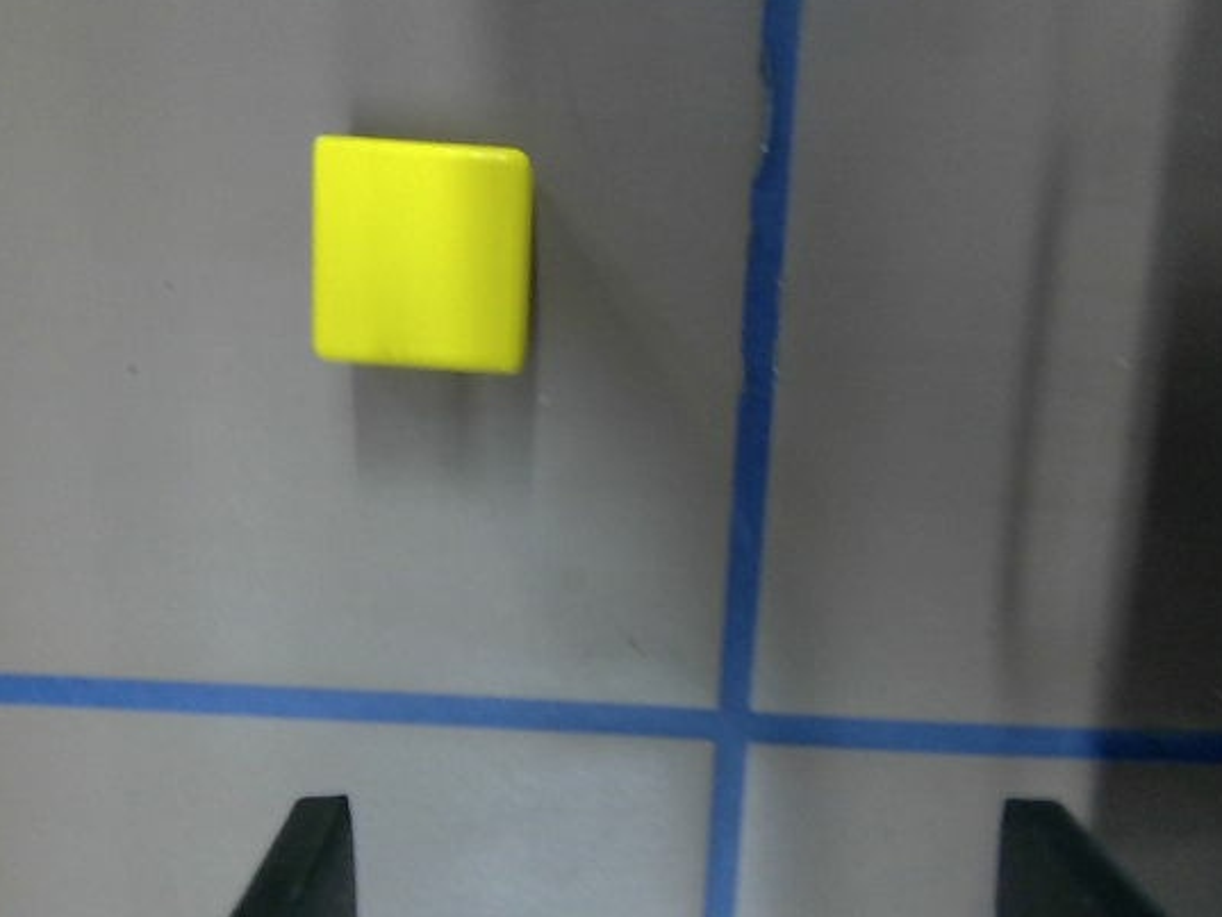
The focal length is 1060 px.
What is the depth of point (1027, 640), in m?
0.31
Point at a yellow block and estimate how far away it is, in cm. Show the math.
Position in the image: (419, 224)
Edge pixels: (414, 364), (425, 143)
Apparent size = √((425 − 414)² + (364 − 143)²) = 221 px
Real size ≈ 5.3 cm
Depth = focal length × real size ÷ apparent size = 1060 × 5.3 ÷ 221 = 25.4 cm
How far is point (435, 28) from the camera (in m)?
0.28
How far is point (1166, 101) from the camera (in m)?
0.27
